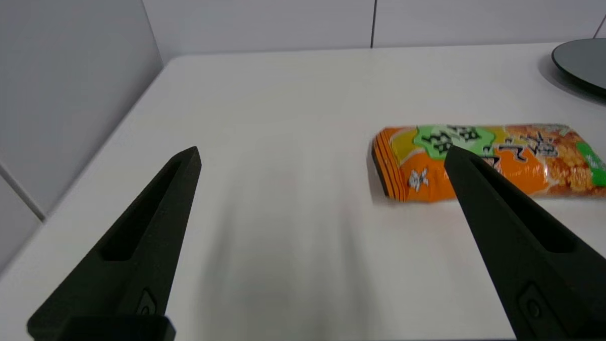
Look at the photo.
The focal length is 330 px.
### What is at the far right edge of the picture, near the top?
Part of a dark, round, plate-like object

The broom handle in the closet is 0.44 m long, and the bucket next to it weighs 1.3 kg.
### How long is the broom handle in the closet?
The broom handle is 0.44 m long.

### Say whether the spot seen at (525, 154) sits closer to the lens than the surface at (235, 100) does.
Yes.

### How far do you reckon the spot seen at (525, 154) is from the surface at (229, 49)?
Approx. 514 mm.

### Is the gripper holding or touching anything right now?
No, its jaws are open and it isn't holding anything.

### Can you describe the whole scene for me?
A white tabletop stands against pale grey panels, seen between two black gripper jaws. A shiny orange packet with green patches and dark lettering lies on the right side, and part of a dark round plate-like object shows near the right edge. The left side of the table is empty.

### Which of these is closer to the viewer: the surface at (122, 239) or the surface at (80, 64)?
The surface at (122, 239).

